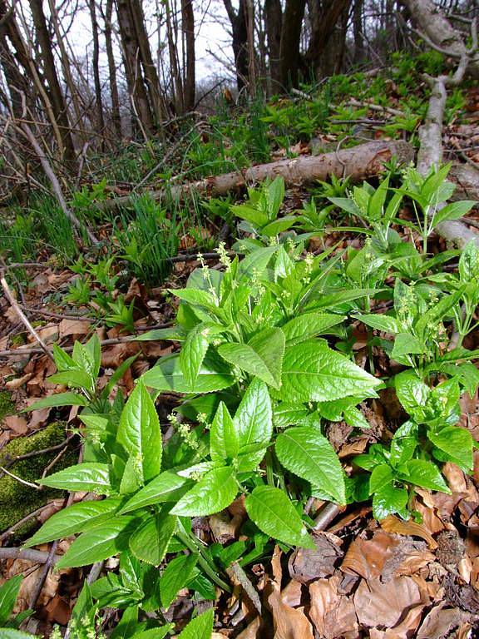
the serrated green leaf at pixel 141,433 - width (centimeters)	3
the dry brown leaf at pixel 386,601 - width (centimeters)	5
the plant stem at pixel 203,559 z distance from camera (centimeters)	31
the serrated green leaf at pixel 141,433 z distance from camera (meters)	0.28
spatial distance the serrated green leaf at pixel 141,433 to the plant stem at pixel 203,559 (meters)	0.11
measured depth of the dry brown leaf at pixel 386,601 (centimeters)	32
